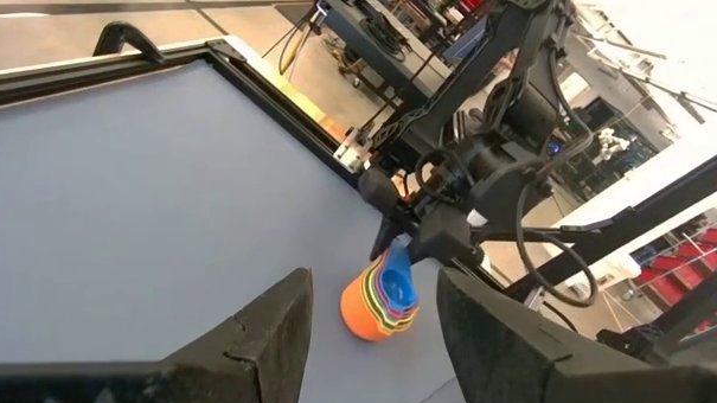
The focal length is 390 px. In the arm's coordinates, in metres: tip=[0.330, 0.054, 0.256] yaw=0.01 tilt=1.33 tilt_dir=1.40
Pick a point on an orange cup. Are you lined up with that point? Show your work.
Orange cup: at (363, 325)
Where the gripper would land, going straight down: below the image
Offset right in the image ~ 0.190 m
Offset up in the image ~ 0.210 m
Image right, in the arm's axes = (cos(yaw), sin(yaw)) = (cos(0.01), sin(0.01)) = (1.000, 0.010)
Image up, in the arm's axes = (-sin(yaw), cos(yaw)) = (-0.010, 1.000)
Move = offset right * image right + offset up * image up = 0.190 * (1.000, 0.010) + 0.210 * (-0.010, 1.000) = (0.188, 0.212) m
Goal = tip + move = (0.330, 0.054) + (0.188, 0.212) = (0.518, 0.266) m
Distance to move = sqrt(0.188**2 + 0.212**2) = 0.283 m
Lined up (within 0.02 m)? 0.283 >= 0.02, so no
